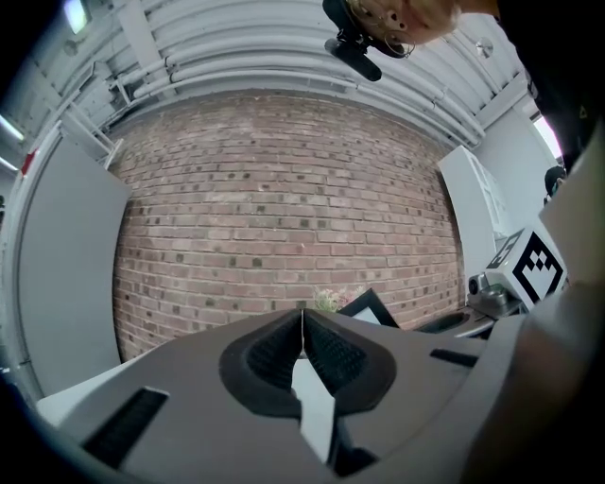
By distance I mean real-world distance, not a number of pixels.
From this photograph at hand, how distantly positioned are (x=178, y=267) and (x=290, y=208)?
0.590m

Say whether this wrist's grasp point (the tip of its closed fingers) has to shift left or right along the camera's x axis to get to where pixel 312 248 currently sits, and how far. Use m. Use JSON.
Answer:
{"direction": "right", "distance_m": 0.032}

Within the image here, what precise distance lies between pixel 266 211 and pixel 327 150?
538 mm

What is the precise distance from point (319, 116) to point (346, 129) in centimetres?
22.0

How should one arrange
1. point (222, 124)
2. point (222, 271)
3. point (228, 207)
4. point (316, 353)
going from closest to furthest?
1. point (316, 353)
2. point (222, 271)
3. point (228, 207)
4. point (222, 124)

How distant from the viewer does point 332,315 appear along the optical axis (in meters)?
0.096

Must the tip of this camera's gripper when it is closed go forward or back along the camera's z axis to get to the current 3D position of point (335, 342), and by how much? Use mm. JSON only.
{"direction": "back", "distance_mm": 46}

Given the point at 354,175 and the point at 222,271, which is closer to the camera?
the point at 222,271

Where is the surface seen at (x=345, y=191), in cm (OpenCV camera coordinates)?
(22.5, -26.2, 72.6)

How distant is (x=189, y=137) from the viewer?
665 millimetres

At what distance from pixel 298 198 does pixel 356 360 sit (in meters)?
0.674

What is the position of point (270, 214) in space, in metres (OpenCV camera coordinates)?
(-0.148, -0.119, 0.634)

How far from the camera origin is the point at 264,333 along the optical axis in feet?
0.207

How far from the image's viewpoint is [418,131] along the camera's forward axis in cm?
111.9

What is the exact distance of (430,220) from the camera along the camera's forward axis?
2.653 feet

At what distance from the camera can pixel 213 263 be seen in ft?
1.800

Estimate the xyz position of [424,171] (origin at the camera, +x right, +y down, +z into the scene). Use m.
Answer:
(1.031, -0.585, 0.930)

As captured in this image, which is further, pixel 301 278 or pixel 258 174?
pixel 258 174

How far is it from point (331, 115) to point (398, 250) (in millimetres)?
1074

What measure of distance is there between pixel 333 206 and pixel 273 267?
406 mm

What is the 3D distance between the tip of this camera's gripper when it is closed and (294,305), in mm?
505

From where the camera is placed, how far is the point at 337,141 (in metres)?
0.814

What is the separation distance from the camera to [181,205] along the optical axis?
22.71 inches

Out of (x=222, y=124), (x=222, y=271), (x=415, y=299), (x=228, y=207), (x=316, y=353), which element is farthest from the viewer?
(x=222, y=124)

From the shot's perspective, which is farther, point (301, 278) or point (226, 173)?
point (226, 173)

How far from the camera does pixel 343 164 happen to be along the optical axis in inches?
30.39

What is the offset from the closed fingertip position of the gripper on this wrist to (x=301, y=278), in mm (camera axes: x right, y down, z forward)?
(-18, 108, 482)
